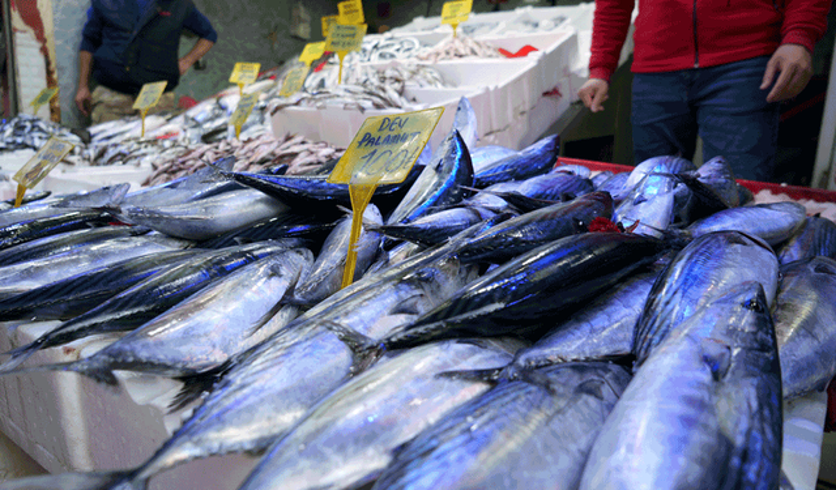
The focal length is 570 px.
### Between the whole fish located at x=201, y=324 and the denim trousers, what's closest to the camera?
(A) the whole fish
(B) the denim trousers
A

